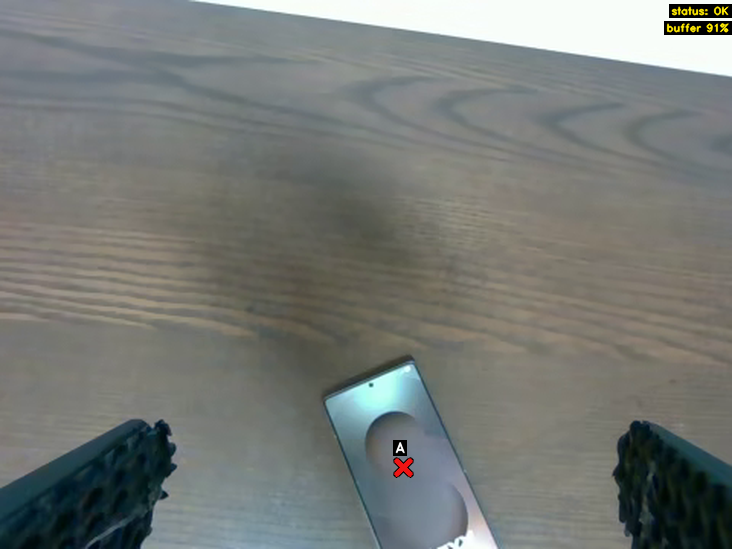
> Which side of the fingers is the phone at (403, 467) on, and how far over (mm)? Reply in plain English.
My estimate is 7 millimetres right.
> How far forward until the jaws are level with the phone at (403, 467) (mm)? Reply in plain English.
Around 188 millimetres forward.
